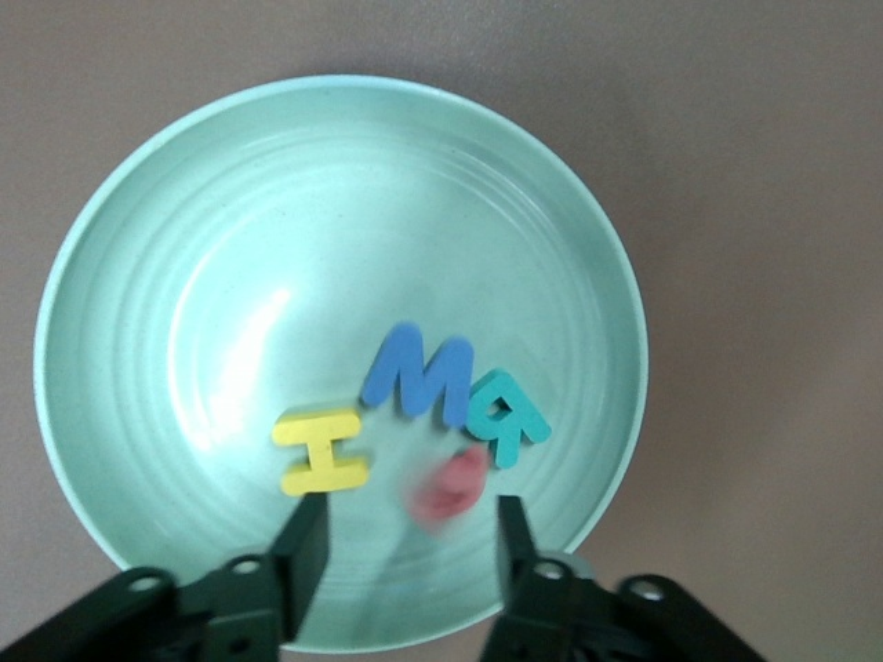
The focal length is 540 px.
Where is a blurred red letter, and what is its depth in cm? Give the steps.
Pixel: (451, 487)
Edge pixels: (413, 516), (488, 462)
Span in pixels = √((488 − 413)² + (516 − 462)²) = 92 px
Actual span ≈ 3.7 cm
Distance = focal length × actual span / span in pixels = 540 × 3.7 / 92 = 21.7 cm
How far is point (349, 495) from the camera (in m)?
0.209
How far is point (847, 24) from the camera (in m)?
0.198
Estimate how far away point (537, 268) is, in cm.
19.3
